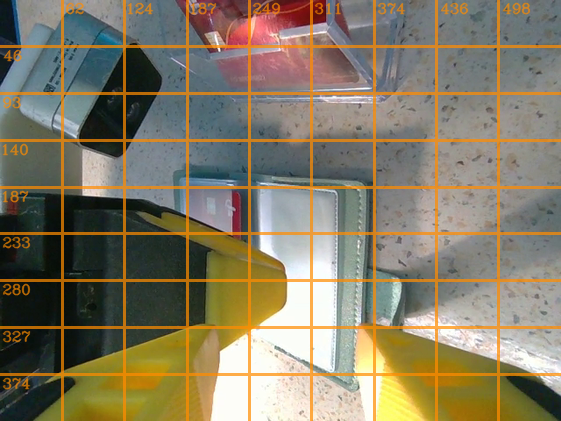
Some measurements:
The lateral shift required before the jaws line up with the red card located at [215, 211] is 44 mm to the left.
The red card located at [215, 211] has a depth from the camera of 217 mm.
